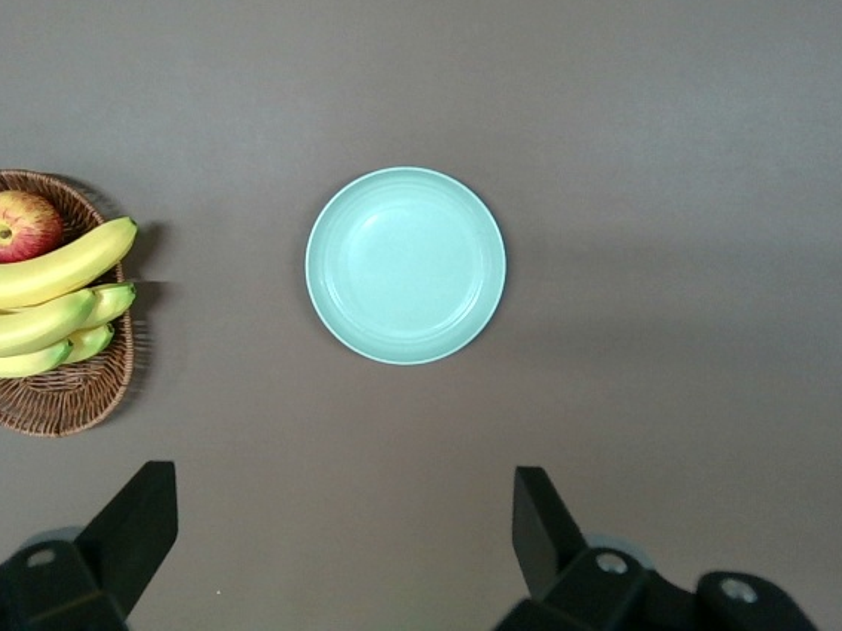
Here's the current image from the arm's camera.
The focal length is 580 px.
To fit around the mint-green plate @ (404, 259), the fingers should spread 7.8 inches.
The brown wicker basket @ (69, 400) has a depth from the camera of 24.6 inches.
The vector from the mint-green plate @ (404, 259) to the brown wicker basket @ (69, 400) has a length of 15.6 inches.
